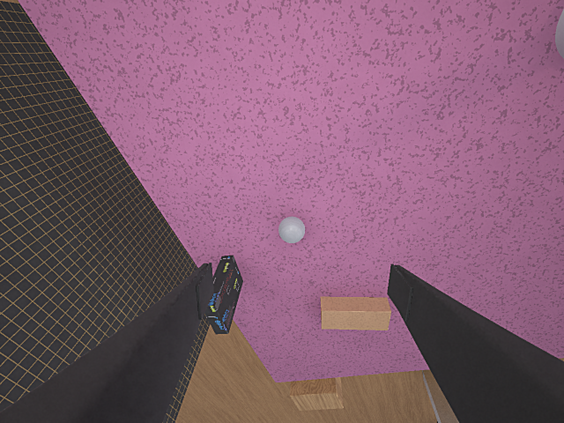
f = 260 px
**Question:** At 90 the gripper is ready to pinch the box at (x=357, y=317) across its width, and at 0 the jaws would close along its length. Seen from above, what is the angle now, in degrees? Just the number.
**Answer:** 5

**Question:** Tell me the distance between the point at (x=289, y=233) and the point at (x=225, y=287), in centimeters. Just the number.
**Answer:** 14.5

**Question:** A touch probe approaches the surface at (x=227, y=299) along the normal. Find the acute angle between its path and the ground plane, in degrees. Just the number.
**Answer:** 0

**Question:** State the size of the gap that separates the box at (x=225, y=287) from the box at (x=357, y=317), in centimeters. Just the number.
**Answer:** 15.7

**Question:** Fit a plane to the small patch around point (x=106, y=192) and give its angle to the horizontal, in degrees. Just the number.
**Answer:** 90

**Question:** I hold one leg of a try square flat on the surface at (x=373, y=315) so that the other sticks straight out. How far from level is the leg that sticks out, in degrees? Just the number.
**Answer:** 88

